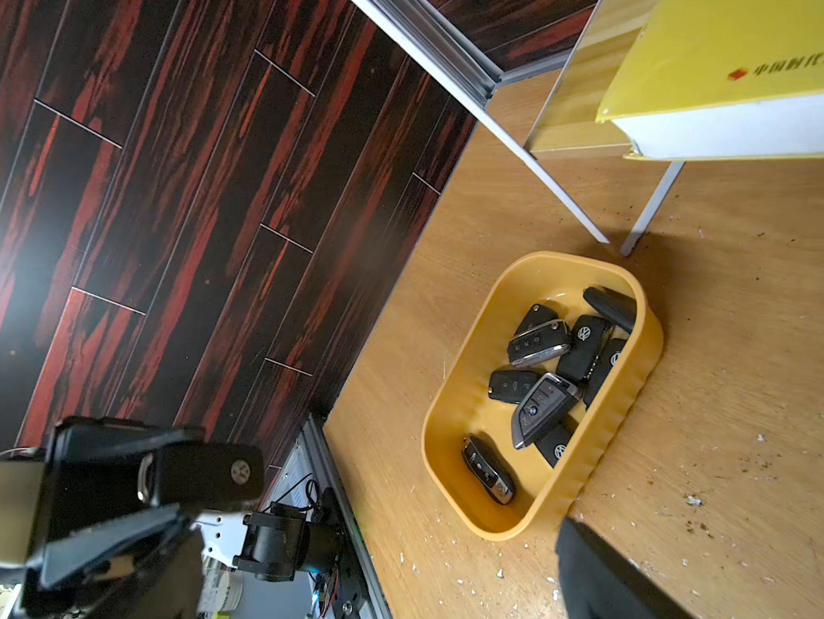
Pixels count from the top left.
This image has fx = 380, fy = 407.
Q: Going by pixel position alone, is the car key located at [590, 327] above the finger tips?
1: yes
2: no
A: 1
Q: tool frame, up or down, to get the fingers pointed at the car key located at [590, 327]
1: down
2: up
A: 1
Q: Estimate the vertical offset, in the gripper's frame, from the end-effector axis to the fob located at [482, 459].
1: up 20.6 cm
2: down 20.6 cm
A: 2
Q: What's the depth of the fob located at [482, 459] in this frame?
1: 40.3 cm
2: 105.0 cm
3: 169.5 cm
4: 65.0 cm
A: 1
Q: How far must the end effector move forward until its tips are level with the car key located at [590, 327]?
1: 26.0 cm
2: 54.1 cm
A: 1
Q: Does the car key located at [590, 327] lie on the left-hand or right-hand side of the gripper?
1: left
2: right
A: 2
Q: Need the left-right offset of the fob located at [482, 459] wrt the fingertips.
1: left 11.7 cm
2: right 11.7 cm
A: 2
